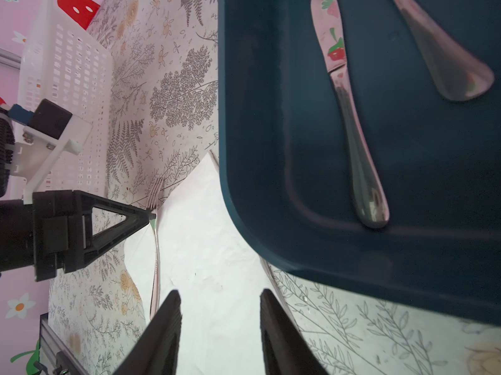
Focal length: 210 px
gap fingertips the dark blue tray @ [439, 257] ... 0.10 m
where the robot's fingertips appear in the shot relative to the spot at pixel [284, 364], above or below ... above
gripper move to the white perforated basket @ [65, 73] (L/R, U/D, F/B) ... 0.23 m left / 0.08 m up / 0.29 m forward
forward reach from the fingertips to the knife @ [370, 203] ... 0.04 m
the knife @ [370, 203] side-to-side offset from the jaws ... 0.09 m right
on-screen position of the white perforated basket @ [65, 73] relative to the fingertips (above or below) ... above
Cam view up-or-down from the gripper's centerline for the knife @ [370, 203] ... up
